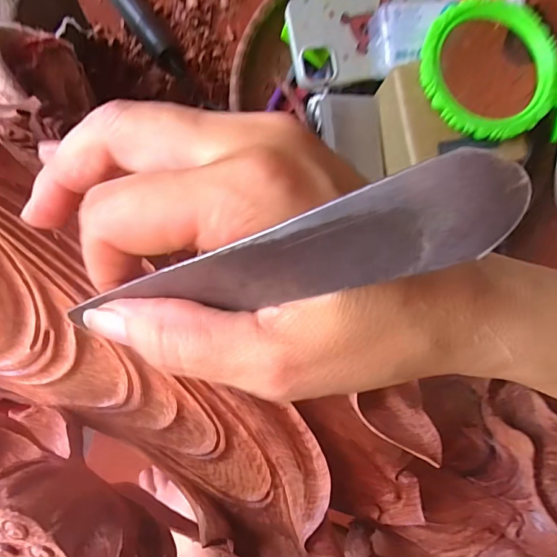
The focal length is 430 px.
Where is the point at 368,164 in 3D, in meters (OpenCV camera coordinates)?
(0.093, -0.116, 0.461)

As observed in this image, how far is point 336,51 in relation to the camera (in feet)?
1.41

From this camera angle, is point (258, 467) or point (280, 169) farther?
point (258, 467)

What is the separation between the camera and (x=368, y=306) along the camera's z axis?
0.348ft

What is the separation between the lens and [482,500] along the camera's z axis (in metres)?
0.24

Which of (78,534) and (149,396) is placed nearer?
(78,534)

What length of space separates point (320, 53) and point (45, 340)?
0.38 metres

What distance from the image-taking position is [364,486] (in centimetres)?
21.7

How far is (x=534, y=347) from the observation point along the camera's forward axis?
4.82 inches

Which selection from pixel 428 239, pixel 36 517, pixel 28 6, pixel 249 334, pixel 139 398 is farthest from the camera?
pixel 28 6

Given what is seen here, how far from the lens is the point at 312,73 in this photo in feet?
1.56

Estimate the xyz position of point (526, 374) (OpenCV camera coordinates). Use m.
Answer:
(0.075, 0.030, 0.129)

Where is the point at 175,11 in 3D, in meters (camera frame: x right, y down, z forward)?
(-0.108, -0.274, 0.470)

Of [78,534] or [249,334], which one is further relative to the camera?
[78,534]

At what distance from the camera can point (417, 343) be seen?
0.371 ft

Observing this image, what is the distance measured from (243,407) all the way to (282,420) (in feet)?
0.07

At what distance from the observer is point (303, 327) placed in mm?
108

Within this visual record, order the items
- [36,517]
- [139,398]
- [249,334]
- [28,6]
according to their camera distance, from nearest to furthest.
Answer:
[249,334] < [36,517] < [139,398] < [28,6]

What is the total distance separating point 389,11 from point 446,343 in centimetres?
39.3

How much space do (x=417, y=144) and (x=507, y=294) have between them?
305 millimetres

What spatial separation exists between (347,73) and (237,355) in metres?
0.40

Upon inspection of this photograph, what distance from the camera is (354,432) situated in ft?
0.71

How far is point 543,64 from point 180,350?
1.461 feet
